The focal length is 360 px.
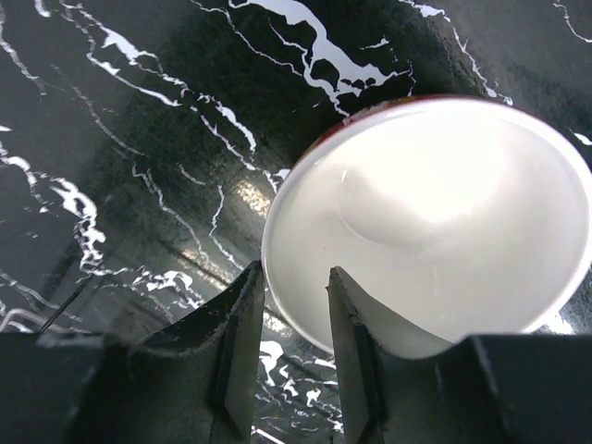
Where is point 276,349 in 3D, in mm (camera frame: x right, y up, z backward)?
(-16, -86, -253)

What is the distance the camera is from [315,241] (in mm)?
168

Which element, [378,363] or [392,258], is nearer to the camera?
[378,363]

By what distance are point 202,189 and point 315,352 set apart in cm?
13.9

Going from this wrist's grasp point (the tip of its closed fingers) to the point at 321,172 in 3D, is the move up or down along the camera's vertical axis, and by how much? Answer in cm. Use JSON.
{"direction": "up", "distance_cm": 4.4}

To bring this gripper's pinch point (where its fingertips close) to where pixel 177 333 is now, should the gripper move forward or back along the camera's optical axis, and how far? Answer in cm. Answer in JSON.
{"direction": "back", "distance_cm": 6.9}

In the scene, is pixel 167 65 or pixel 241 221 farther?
pixel 241 221

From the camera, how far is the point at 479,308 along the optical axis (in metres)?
0.156

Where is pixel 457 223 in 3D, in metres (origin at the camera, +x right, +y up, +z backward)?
(0.075, 0.001, -0.171)

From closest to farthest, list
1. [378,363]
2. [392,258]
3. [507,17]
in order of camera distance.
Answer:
[378,363] < [507,17] < [392,258]

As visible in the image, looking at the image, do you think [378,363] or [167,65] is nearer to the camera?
[378,363]

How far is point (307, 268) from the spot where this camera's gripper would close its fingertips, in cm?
1.3

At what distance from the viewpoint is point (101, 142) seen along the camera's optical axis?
0.597 feet

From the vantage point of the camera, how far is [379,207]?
0.179 m

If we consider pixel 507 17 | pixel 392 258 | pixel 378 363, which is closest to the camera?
pixel 378 363

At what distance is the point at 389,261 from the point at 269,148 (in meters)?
0.082

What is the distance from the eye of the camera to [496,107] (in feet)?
0.334

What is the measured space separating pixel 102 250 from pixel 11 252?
6.1cm

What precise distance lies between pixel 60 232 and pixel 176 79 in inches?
4.78

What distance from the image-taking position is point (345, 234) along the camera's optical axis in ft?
0.595

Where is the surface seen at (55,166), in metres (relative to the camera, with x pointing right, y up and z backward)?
(-0.130, 0.031, -0.190)

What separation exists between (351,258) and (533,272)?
77mm

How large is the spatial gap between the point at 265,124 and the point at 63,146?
0.106 meters

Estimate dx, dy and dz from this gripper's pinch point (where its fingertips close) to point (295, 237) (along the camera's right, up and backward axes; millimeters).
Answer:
(0, 15, -7)

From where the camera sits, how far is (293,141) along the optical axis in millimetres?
175

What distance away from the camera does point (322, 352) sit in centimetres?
25.2

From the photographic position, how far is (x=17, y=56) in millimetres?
163
